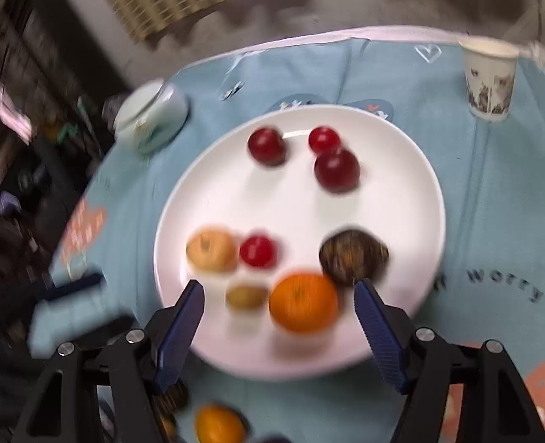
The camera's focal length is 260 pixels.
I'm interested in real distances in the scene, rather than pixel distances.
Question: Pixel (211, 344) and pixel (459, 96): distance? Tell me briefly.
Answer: Best guess: 14.2 inches.

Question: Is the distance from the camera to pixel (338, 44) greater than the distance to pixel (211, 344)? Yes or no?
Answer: yes

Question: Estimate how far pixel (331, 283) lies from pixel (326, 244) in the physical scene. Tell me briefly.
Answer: About 1.2 inches.

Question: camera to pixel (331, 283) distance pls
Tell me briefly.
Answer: I'd estimate 6.3 inches.

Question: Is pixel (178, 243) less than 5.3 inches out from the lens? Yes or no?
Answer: no

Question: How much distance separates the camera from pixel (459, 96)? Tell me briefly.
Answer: About 8.7 inches.

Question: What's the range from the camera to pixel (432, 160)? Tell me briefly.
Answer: 8.1 inches or so.

